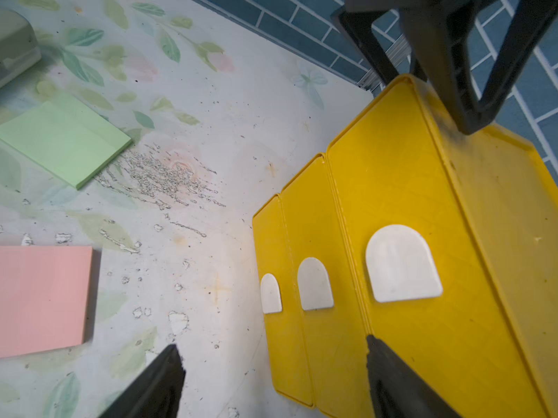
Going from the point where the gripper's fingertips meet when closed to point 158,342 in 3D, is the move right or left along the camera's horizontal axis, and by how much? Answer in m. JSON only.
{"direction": "left", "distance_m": 0.111}

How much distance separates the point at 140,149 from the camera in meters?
0.27

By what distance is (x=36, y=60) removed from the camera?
245 mm

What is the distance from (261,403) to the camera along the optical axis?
0.24 metres

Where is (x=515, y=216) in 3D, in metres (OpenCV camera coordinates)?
(0.144, 0.004, 0.151)

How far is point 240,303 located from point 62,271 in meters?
0.17

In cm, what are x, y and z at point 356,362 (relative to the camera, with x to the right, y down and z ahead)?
(5.2, 9.6, 15.7)

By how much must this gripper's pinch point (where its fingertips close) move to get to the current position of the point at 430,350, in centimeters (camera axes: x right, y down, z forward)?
(8.1, 1.4, 2.9)

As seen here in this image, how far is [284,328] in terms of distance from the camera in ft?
0.77

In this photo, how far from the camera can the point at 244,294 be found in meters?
0.28

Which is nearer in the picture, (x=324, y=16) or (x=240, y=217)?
(x=240, y=217)

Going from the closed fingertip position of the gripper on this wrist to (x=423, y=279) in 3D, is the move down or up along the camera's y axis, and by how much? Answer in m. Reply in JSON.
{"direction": "up", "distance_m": 0.019}

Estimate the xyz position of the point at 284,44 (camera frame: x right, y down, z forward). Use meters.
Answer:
(0.012, -0.363, 0.567)

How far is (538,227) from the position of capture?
0.558 ft

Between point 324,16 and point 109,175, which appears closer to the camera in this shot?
point 109,175

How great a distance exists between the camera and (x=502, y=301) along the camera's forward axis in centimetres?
10.3

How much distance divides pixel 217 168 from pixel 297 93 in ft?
0.85

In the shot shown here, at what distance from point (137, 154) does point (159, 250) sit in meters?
0.11

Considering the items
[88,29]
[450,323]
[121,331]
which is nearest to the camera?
[450,323]

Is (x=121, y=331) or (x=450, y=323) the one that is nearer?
(x=450, y=323)

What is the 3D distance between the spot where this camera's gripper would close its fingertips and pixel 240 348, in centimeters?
18.5

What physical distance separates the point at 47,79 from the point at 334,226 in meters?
0.34

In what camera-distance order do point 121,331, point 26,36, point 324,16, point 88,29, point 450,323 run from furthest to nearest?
point 324,16
point 88,29
point 26,36
point 121,331
point 450,323

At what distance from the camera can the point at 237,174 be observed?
0.33 metres

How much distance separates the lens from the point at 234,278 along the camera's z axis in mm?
276

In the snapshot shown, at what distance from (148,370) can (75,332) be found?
0.555 ft

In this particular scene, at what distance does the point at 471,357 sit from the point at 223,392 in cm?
21.6
